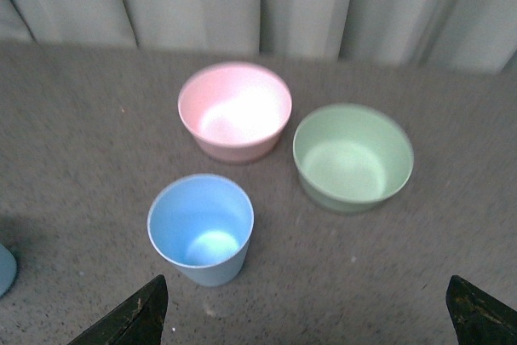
Query: Which way should the camera turn, left or right, for the green bowl @ x=353, y=153 to still be visible after whatever is at the centre of the current view has left the frame?
Result: Right.
Query: Should a planner that only sees the right half of the picture be able to grasp the green bowl @ x=353, y=153?
Result: Yes.
